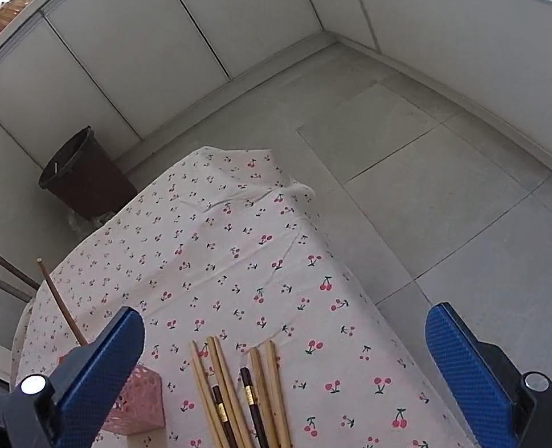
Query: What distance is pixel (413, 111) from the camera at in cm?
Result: About 83.9 cm.
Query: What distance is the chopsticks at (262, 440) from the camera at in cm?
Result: About 27.5 cm.
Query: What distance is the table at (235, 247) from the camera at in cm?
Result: About 44.1 cm.
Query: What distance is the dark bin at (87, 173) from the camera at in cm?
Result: About 98.8 cm.
